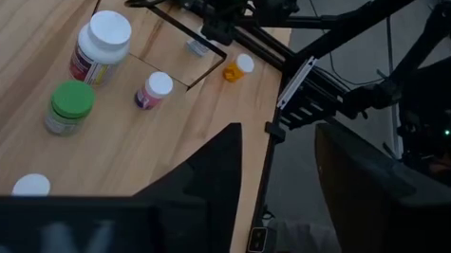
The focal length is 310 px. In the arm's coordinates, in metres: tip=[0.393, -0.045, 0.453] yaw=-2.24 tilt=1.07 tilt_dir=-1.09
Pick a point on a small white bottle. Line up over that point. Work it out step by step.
Small white bottle: pixel (158, 87)
Spot straight below the gripper: (61, 247)
Error right in the image: about 0.047 m
Error up in the image: about 0.211 m
Image right, in the arm's axes = (cos(yaw), sin(yaw)) = (cos(-2.24), sin(-2.24)) = (-0.620, -0.784)
Image up, in the arm's axes = (-sin(yaw), cos(yaw)) = (0.784, -0.620)
Move = error right * image right + error up * image up = 0.047 * (-0.620, -0.784) + 0.211 * (0.784, -0.620) = (0.136, -0.168) m
New position = tip + move = (0.393, -0.045) + (0.136, -0.168) = (0.529, -0.213) m
Distance to move = sqrt(0.136^2 + (-0.168)^2) = 0.216 m
Lined up before the move (within 0.02 m)? 0.216 >= 0.02, so no
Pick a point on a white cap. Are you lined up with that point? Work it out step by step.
White cap: pixel (33, 186)
Spot straight below the gripper: (61, 247)
Error right in the image: about -0.061 m
Error up in the image: about 0.048 m
Image right, in the arm's axes = (cos(yaw), sin(yaw)) = (cos(-2.24), sin(-2.24)) = (-0.620, -0.784)
Image up, in the arm's axes = (-sin(yaw), cos(yaw)) = (0.784, -0.620)
Move = error right * image right + error up * image up = -0.061 * (-0.620, -0.784) + 0.048 * (0.784, -0.620) = (0.075, 0.018) m
New position = tip + move = (0.393, -0.045) + (0.075, 0.018) = (0.468, -0.027) m
Distance to move = sqrt(0.075^2 + 0.018^2) = 0.077 m
Lined up (within 0.02 m)? 0.077 >= 0.02, so no
